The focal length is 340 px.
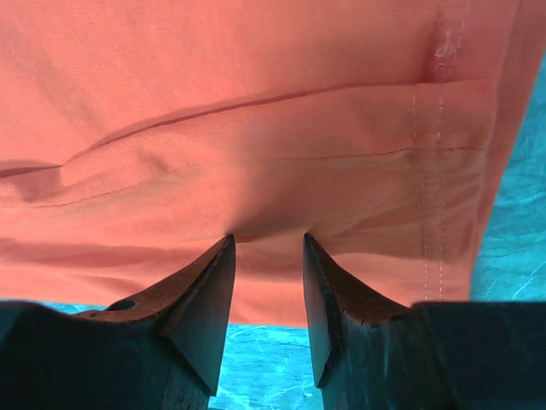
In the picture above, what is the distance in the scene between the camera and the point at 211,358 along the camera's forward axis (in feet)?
0.329

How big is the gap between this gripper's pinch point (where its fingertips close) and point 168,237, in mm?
49

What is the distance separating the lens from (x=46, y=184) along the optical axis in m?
0.142

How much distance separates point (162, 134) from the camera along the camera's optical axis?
11.7cm

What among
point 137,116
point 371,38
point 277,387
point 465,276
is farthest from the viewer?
point 277,387

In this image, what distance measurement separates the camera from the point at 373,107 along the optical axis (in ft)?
0.325

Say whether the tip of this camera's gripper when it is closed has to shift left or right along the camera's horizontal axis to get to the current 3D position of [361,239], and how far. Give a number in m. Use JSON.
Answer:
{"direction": "right", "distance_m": 0.039}

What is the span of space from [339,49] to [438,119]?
1.33 inches

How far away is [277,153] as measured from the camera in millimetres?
117

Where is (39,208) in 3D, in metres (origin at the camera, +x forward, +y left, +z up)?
(0.147, 0.106, -0.002)

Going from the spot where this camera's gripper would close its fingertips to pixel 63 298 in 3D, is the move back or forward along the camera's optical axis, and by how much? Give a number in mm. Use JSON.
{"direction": "forward", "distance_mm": 68}

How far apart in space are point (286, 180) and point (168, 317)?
7.1cm

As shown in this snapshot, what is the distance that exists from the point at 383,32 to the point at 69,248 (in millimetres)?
181

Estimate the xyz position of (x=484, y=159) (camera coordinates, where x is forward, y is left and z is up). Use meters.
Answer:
(0.104, -0.064, 0.014)

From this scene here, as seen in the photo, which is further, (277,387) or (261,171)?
(277,387)

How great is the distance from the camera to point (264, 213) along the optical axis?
0.141m

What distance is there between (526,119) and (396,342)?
92mm

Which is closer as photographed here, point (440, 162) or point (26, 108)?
point (440, 162)

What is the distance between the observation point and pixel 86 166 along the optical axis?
13.1 cm

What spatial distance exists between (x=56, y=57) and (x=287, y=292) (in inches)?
5.50

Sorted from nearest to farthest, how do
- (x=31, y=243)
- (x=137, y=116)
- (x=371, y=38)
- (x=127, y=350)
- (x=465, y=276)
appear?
(x=127, y=350) < (x=371, y=38) < (x=137, y=116) < (x=465, y=276) < (x=31, y=243)

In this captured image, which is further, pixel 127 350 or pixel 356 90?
pixel 356 90

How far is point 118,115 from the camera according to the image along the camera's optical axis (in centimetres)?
12.1

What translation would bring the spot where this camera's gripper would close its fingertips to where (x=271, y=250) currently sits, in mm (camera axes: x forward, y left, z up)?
(8, -2, -4)

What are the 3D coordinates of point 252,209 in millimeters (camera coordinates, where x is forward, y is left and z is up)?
(141, 12, -3)

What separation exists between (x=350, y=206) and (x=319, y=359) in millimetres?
59

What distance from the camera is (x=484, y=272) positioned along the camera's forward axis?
14.3 centimetres
